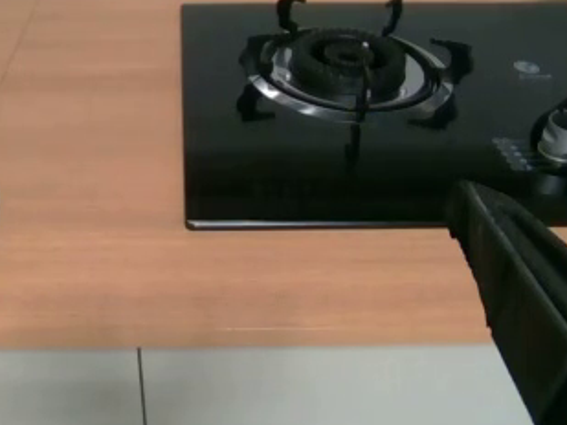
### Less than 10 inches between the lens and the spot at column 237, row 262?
nope

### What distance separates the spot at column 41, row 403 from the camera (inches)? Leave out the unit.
18

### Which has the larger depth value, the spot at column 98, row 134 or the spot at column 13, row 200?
spot at column 98, row 134

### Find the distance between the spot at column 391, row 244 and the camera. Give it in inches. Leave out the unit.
19

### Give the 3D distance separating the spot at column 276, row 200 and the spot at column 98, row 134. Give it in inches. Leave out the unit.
7

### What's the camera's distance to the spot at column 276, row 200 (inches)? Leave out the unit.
20

